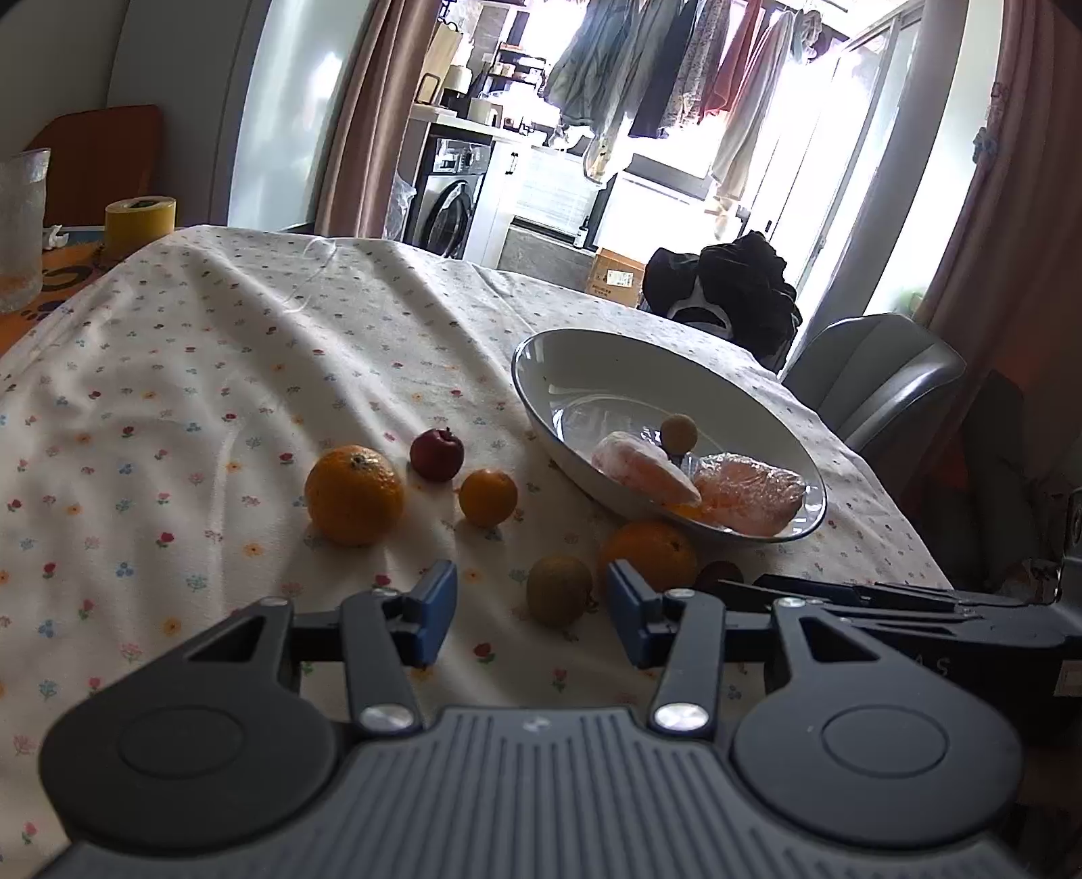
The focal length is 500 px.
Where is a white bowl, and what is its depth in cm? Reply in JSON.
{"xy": [731, 399], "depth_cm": 35.3}
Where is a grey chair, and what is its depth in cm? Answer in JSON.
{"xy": [873, 379], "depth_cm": 91.9}
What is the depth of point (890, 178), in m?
0.95
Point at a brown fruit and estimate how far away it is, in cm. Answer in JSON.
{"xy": [560, 589], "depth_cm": 18.1}
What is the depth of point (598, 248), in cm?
264.4
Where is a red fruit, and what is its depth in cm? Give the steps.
Location: (437, 455)
Edges: (417, 475), (456, 436)
Apparent span = √((456 - 417)² + (475 - 436)²) = 55 px
Real span ≈ 2.5 cm
Distance from the camera = focal length · real span / apparent span = 500 · 2.5 / 55 = 22.7 cm
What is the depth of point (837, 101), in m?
1.46
